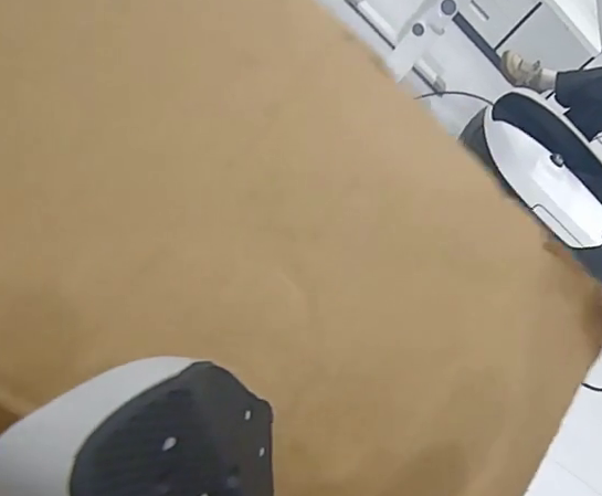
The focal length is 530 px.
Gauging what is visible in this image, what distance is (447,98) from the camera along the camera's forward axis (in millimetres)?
2088

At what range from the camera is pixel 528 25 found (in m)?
2.463

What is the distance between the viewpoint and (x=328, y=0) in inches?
79.08

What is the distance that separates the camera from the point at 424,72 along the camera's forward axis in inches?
82.43

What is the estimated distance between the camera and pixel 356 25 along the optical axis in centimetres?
201.2
